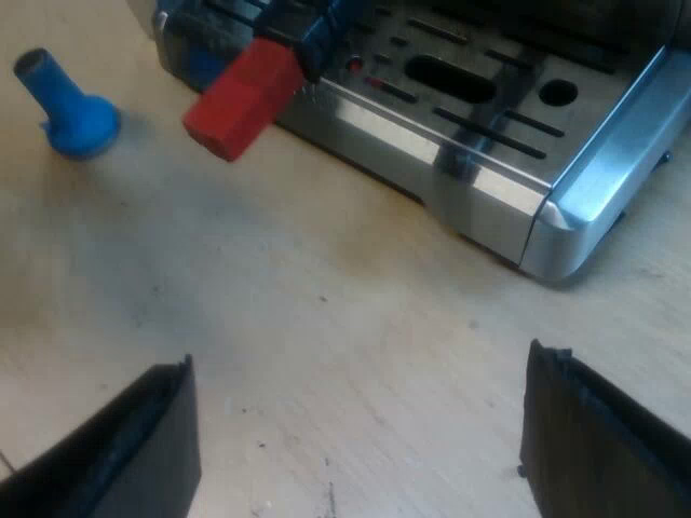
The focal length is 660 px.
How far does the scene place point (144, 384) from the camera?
10.2cm

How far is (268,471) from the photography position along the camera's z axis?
1.103 feet

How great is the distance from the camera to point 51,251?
44.0 cm

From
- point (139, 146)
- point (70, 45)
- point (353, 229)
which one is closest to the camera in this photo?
point (353, 229)

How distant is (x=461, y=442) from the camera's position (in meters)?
0.323

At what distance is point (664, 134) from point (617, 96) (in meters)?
0.029

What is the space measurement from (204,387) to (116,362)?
61 millimetres

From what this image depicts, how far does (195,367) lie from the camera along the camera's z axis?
375mm

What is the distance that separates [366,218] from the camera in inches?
15.78

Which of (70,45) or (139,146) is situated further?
(70,45)

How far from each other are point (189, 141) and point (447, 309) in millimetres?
226

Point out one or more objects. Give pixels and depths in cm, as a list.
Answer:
- silver espresso machine (486, 183): 32.9 cm
- blue flared tamper (70, 108): 43.9 cm

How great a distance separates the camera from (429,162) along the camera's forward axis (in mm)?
349

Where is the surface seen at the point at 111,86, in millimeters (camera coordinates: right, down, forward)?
(-187, -141, 510)

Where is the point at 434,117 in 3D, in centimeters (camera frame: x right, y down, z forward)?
(4.3, -8.3, 35.5)

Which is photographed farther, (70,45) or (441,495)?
(70,45)

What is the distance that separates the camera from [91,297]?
0.414 meters

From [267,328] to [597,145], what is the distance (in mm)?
200
